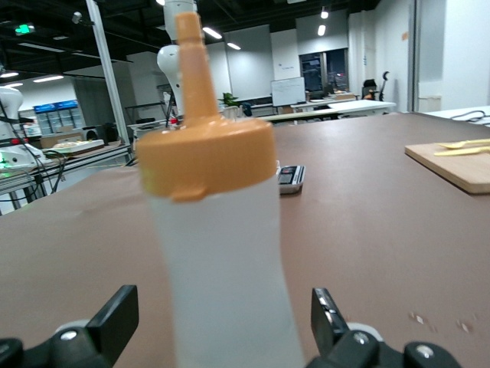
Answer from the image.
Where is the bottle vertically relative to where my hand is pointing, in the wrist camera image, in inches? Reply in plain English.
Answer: That's 2.8 in up, gripper frame.
